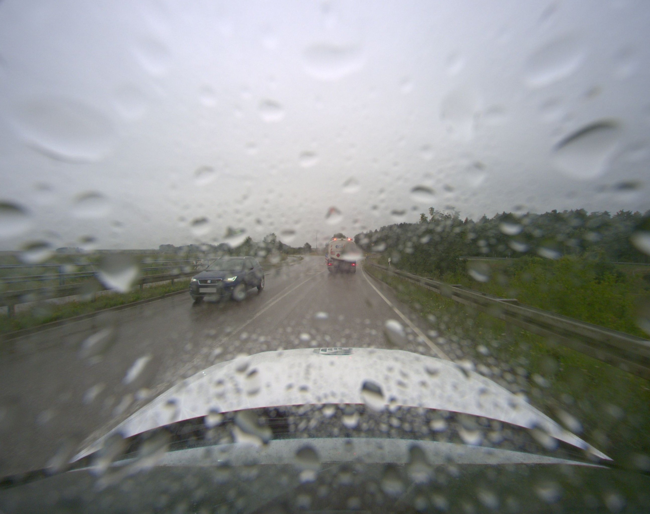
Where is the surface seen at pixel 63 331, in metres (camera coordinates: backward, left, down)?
(-6.11, 6.67, 1.89)

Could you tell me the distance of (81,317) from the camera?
249 inches

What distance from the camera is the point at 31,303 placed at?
245 inches

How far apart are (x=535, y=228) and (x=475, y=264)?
3218 cm

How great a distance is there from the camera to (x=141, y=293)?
9.50m

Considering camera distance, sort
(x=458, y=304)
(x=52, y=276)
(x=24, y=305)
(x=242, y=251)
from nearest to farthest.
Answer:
(x=458, y=304)
(x=24, y=305)
(x=52, y=276)
(x=242, y=251)

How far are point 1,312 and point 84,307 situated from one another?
1.43 meters

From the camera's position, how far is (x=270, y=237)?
59505 mm

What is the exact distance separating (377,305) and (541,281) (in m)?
4.40

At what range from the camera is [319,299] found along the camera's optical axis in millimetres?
8341

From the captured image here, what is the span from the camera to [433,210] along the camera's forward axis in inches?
705

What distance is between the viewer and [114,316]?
7501mm

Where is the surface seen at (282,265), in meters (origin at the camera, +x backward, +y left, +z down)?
(-34.68, 6.66, 1.34)

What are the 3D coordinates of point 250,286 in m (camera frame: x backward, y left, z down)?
(-9.37, 3.05, 1.19)

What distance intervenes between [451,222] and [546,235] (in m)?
83.3

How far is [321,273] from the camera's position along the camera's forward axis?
20.7 meters

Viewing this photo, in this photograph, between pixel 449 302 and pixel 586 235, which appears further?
pixel 586 235

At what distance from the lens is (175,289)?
35.3ft

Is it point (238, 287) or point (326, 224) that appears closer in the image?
point (238, 287)

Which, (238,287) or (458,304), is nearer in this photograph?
(458,304)

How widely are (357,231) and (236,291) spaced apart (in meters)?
13.6

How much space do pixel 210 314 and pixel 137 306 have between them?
238cm

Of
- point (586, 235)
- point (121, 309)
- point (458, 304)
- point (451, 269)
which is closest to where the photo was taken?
point (458, 304)
